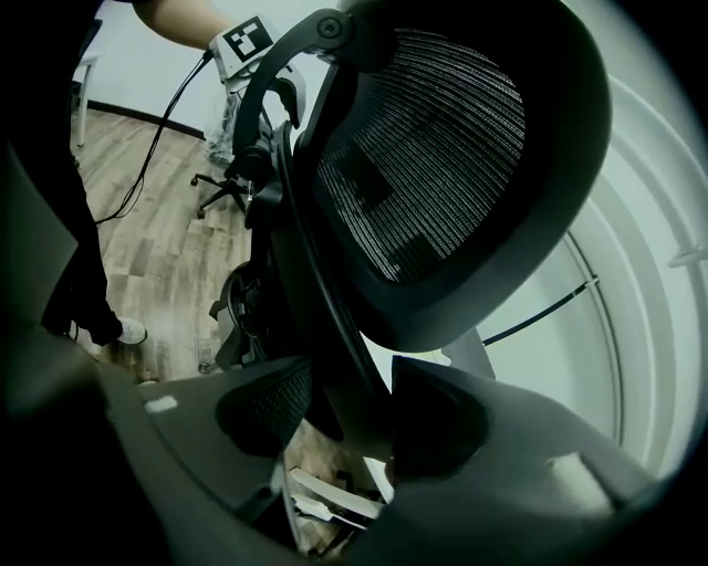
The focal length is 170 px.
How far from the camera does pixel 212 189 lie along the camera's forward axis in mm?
1097

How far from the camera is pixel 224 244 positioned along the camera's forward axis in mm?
1017

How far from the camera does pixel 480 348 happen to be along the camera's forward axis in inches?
23.22

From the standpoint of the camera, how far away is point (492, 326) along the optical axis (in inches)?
30.81

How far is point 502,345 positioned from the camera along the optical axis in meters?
0.73

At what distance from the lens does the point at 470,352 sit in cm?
61.3

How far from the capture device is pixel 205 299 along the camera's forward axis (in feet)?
2.56
